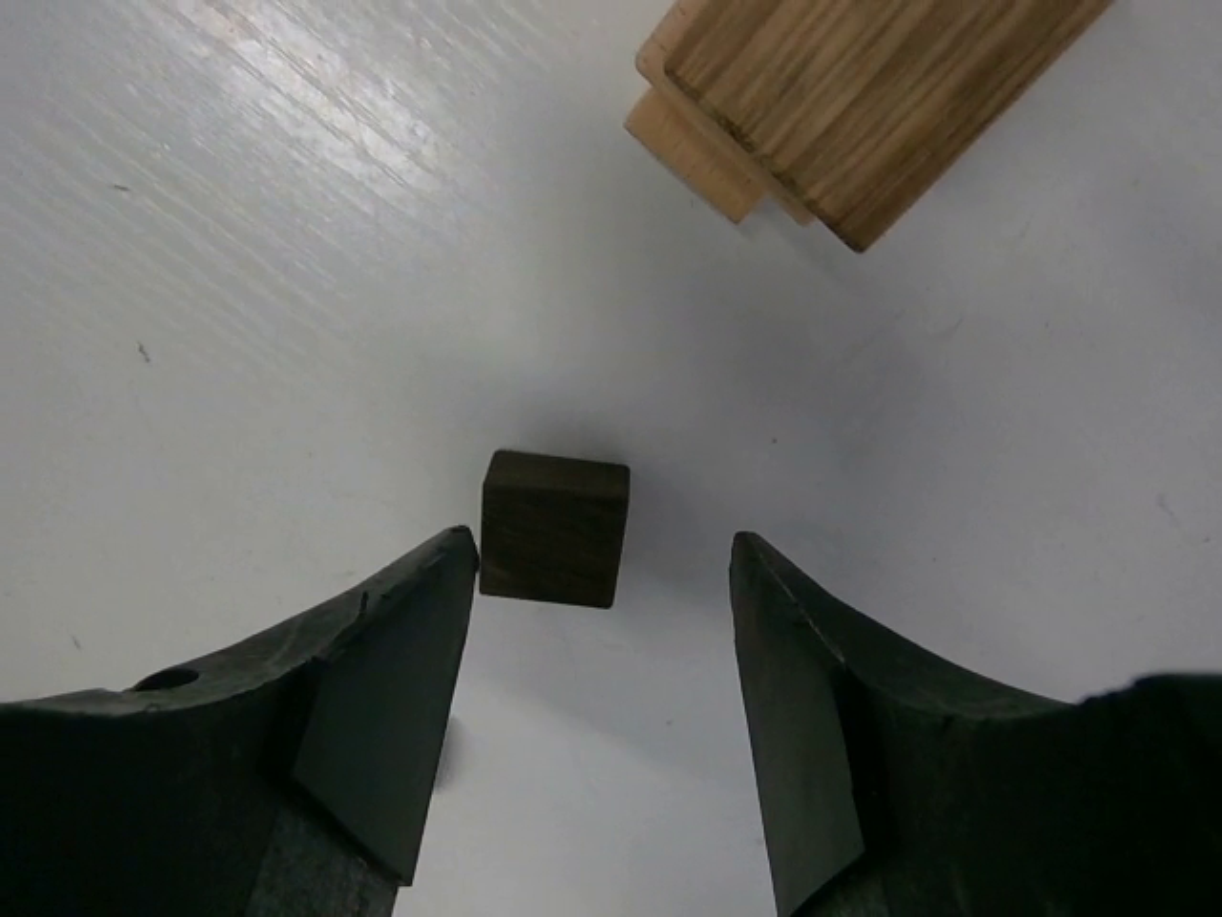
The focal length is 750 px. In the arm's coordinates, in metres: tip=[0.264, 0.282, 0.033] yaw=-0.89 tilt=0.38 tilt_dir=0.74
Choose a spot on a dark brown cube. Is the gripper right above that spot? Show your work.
Dark brown cube: at (554, 511)
Spot straight below the gripper: (602, 526)
Offset right in the picture ≈ -0.010 m
Offset up in the picture ≈ 0.004 m
Picture right, in the arm's axes = (cos(yaw), sin(yaw)) = (cos(-0.89), sin(-0.89)) = (0.629, -0.777)
Picture up, in the arm's axes = (-sin(yaw), cos(yaw)) = (0.777, 0.629)
Move = offset right × picture right + offset up × picture up = -0.010 × (0.629, -0.777) + 0.004 × (0.777, 0.629) = (-0.003, 0.010) m
New position = tip + move = (0.264, 0.282) + (-0.003, 0.010) = (0.261, 0.292) m
Length of the move = √((-0.003)² + 0.010²) = 0.010 m
Lined up (within 0.02 m)? 0.010 < 0.02, so yes
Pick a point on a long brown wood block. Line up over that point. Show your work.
Long brown wood block: at (854, 100)
Spot straight below the gripper: (602, 526)
Offset right in the picture ≈ 0.031 m
Offset up in the picture ≈ 0.083 m
Picture right, in the arm's axes = (cos(yaw), sin(yaw)) = (cos(-0.89), sin(-0.89)) = (0.629, -0.777)
Picture up, in the arm's axes = (-sin(yaw), cos(yaw)) = (0.777, 0.629)
Move = offset right × picture right + offset up × picture up = 0.031 × (0.629, -0.777) + 0.083 × (0.777, 0.629) = (0.084, 0.028) m
New position = tip + move = (0.264, 0.282) + (0.084, 0.028) = (0.348, 0.310) m
Length of the move = √(0.084² + 0.028²) = 0.089 m
Lined up before moving (within 0.02 m)? 0.089 ≥ 0.02, so no
